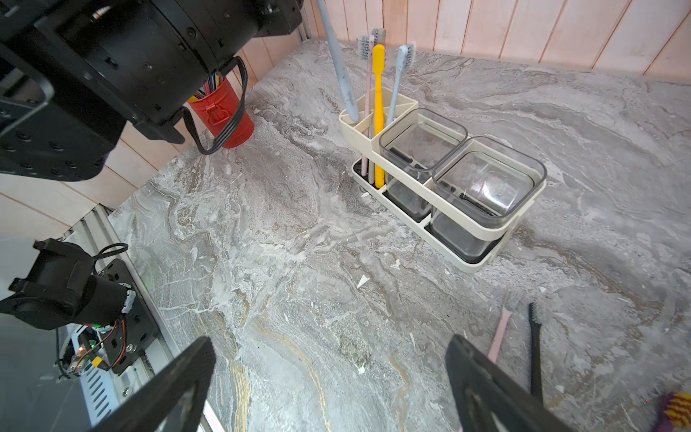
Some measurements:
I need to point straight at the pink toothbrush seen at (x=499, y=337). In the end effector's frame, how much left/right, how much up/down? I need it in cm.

Right: 17.7 centimetres, down: 13.6 centimetres

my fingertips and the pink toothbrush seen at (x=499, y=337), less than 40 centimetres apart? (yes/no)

Yes

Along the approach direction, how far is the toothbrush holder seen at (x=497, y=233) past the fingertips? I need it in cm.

12.6 centimetres

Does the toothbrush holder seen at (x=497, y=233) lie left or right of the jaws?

Right

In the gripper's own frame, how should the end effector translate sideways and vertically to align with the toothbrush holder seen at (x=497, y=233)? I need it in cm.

Right: 14.9 centimetres, down: 2.5 centimetres

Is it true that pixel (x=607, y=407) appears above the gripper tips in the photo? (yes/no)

No

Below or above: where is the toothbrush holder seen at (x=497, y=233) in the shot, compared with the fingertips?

Above

